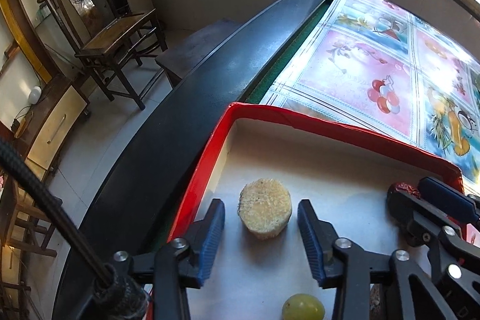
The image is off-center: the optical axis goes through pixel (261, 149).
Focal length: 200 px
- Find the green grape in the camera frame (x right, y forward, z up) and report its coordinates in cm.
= (2.2, 8.2, -8.3)
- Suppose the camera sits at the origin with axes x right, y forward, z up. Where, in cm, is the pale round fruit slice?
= (0.2, 10.3, -3.1)
